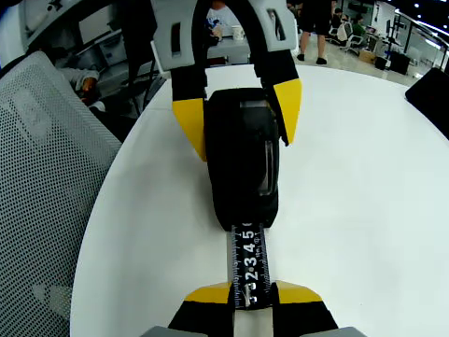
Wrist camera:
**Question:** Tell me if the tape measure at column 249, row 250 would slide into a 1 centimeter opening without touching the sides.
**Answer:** No.

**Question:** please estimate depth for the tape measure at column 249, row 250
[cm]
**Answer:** Around 13.0 centimeters.

